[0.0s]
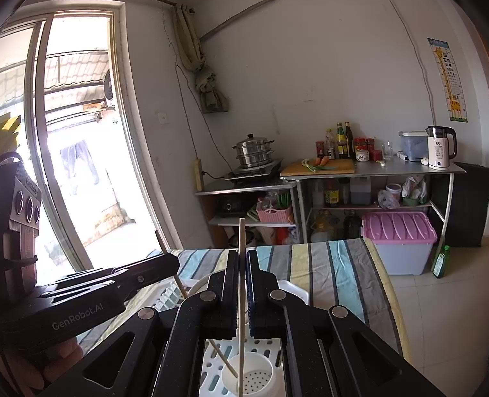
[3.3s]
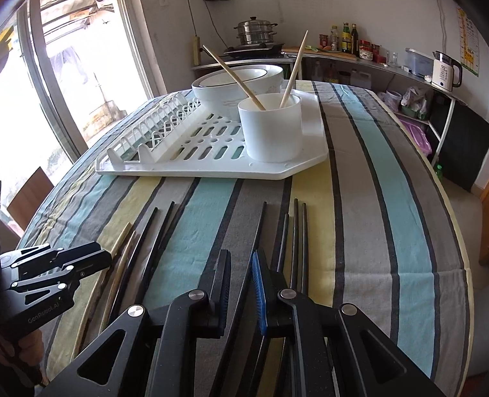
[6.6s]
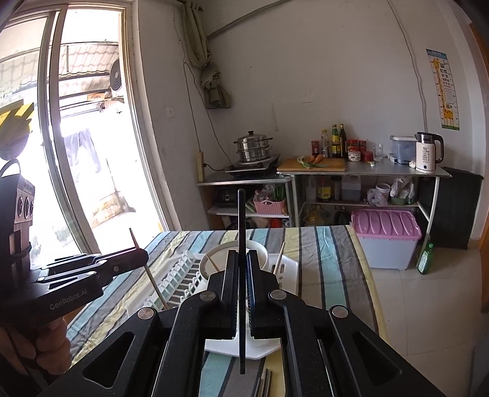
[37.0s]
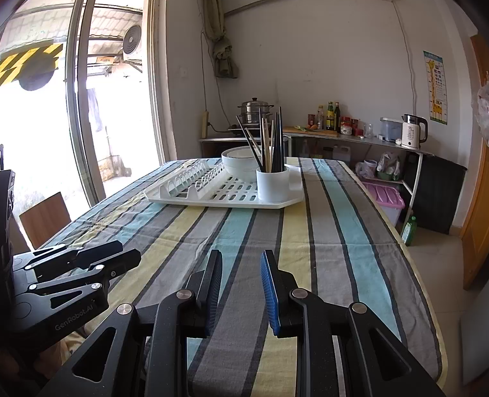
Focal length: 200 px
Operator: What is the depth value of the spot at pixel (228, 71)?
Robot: Around 161 cm
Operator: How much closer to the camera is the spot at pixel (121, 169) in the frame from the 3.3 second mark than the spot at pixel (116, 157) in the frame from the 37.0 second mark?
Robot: 274 cm
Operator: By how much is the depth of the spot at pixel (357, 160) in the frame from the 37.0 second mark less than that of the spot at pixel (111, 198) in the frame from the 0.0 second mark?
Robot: 157 cm
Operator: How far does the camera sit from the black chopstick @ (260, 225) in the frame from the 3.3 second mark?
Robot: Around 17 cm
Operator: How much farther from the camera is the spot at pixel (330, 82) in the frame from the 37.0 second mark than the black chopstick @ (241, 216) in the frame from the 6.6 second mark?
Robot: 126 cm
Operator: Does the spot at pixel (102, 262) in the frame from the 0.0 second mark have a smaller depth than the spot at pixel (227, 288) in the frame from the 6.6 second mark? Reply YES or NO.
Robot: NO
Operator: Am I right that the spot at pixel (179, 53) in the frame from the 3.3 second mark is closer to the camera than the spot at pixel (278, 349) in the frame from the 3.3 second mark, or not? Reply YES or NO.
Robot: NO
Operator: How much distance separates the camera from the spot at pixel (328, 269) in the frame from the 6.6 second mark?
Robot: Around 43 cm
